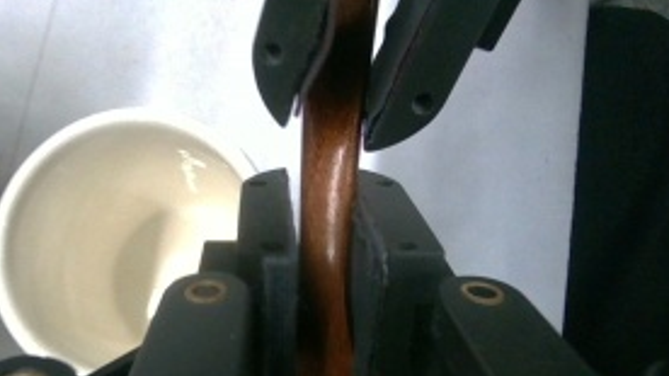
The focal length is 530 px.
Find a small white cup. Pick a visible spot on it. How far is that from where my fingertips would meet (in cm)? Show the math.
Where the fingertips would meet: at (302, 241), depth ≈ 10.8 cm
Small white cup: at (119, 197), depth ≈ 15.5 cm
Forward = object depth - fingertip depth = 15.5 - 10.8 = 4.7 cm
Right of the fingertips ≈ -5.1 cm
Down from the fingertips ≈ -1.5 cm
Total distance = √(forward² + right² + down²) = √(4.7² + (-5.1)² + (-1.5)²) = 7.1 cm
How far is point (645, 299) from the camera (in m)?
0.253
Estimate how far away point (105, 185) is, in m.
0.142
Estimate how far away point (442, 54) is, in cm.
8.1
